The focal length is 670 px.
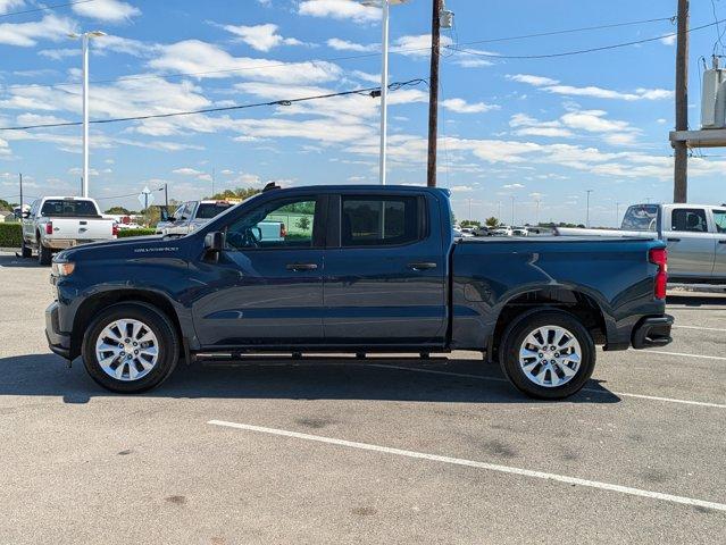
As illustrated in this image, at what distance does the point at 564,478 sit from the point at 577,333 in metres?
2.02

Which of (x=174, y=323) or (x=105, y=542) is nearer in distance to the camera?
(x=105, y=542)

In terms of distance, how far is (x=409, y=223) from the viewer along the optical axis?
611 centimetres

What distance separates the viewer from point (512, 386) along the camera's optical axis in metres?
6.41

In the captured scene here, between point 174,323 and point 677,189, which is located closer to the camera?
point 174,323

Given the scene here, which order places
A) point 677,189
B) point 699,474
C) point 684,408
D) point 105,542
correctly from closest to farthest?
point 105,542
point 699,474
point 684,408
point 677,189

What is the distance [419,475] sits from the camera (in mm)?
4230

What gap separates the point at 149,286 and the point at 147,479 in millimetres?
2262

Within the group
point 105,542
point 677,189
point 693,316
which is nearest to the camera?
point 105,542

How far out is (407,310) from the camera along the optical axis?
237 inches

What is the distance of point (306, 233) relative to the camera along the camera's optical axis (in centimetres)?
612

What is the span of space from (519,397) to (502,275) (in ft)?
3.77

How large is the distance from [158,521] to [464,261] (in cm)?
345

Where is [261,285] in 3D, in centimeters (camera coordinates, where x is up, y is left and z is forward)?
(-12, 90, 597)

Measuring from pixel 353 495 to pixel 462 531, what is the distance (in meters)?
0.72

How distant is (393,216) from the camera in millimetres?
6125

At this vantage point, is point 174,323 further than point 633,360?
No

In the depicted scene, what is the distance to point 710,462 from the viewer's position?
179 inches

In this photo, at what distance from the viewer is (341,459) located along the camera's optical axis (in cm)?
450

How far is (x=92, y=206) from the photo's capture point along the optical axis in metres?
20.4

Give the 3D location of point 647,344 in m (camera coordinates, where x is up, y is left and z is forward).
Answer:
(-0.65, -2.58, 6.11)

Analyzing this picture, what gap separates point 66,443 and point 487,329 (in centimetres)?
354

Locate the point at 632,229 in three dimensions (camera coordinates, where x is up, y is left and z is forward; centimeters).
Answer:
(87, -549, 1373)
